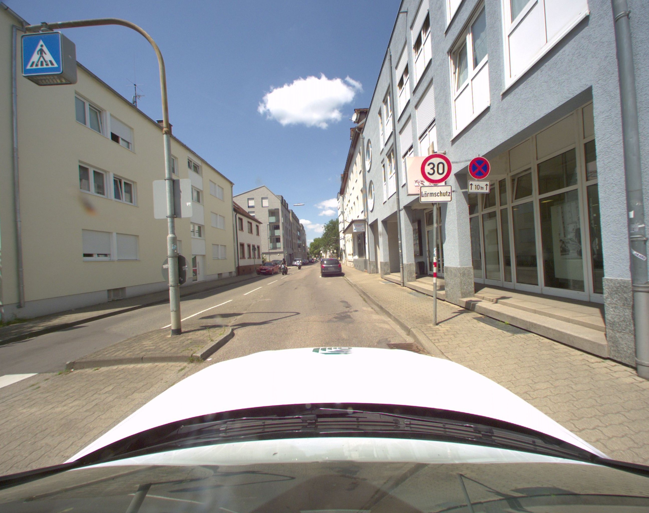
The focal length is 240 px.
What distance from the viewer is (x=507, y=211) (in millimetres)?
6534

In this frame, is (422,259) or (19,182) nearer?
(19,182)

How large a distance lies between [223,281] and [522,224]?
19.8 meters

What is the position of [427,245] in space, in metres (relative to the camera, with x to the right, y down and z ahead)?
(4.71, -0.46, 11.69)

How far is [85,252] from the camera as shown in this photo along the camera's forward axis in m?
9.96

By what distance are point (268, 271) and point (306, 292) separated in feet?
54.0

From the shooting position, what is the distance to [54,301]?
8668mm

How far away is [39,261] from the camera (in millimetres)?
8235

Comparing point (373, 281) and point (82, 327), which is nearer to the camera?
point (82, 327)

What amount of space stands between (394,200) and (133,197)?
13.3 metres

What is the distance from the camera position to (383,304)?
23.4 ft

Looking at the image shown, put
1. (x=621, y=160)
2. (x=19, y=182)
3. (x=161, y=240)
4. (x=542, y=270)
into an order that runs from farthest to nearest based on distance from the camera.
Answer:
(x=161, y=240), (x=19, y=182), (x=542, y=270), (x=621, y=160)

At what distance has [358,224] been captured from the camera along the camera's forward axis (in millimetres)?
18949

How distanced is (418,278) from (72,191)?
565 inches

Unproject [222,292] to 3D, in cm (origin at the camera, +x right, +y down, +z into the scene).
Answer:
(-571, 197, 1300)

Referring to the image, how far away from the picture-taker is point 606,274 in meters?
2.95

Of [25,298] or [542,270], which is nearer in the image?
[542,270]

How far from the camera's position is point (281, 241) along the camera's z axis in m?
52.4

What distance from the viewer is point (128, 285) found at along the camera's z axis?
38.9 ft

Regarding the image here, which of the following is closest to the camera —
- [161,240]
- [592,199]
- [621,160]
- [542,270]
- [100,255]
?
[621,160]

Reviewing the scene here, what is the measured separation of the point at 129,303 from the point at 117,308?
1.21m

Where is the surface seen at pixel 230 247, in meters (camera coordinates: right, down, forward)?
(-9.95, -0.71, 24.52)

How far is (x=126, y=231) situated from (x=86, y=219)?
198 centimetres
